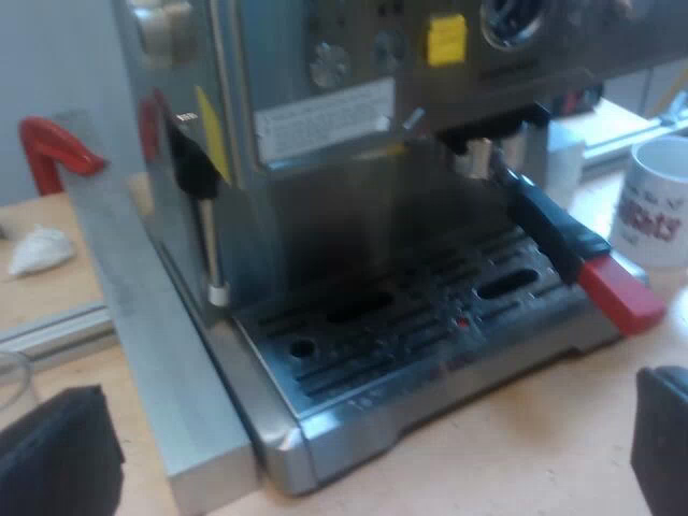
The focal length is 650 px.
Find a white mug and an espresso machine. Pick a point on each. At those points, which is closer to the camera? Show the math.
White mug: pixel (658, 204), depth: about 56.0 cm
Espresso machine: pixel (323, 128), depth: about 29.7 cm
Compare the depths: 29.7 < 56.0
Closer to the camera: espresso machine
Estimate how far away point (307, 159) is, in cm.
30.2
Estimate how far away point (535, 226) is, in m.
0.415
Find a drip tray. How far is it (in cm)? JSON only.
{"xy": [410, 323], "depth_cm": 47.0}
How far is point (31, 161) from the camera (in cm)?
70.9
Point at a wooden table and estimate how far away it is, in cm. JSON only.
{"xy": [484, 452], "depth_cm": 44.9}
